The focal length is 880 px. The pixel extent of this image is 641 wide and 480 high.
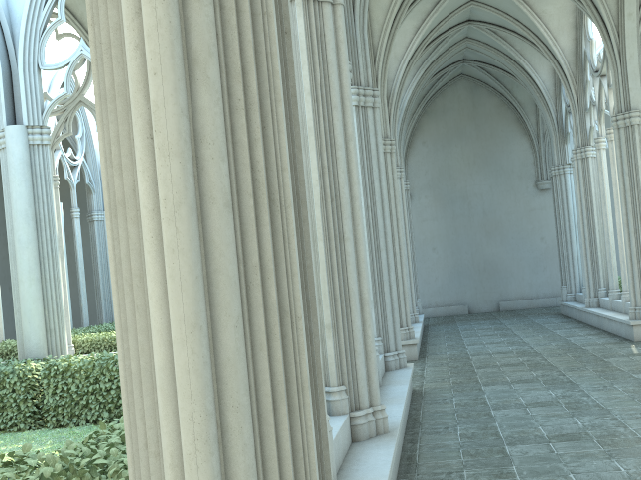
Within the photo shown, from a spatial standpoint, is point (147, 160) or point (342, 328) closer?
point (147, 160)

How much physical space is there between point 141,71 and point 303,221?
0.92 metres

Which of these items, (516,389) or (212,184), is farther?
(516,389)

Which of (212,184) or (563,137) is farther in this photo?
(563,137)

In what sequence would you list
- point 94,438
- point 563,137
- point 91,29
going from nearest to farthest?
point 91,29 < point 94,438 < point 563,137

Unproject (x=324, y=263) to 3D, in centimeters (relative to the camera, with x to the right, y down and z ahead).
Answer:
(4, 18, 677)

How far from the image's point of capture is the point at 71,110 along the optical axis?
17133 millimetres

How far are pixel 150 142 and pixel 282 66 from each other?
2.60ft

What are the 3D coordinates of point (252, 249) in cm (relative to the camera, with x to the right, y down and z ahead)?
(-24, 3, 314)

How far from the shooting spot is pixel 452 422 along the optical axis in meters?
9.12

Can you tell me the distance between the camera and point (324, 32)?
701cm

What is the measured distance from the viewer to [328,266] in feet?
22.3

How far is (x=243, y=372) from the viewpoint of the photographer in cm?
307

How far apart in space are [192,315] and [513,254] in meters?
26.2

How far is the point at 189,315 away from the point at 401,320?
13245mm

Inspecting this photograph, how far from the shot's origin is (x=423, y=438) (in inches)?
332

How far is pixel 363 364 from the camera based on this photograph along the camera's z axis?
22.7ft

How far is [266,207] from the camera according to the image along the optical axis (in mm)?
3172

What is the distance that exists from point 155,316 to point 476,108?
26.6m

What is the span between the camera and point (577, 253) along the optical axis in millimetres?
23418

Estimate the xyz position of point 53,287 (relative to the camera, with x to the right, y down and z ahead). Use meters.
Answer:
(-3.65, 0.65, 12.14)

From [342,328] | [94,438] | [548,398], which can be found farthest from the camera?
[548,398]

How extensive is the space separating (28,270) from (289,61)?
9.17 meters
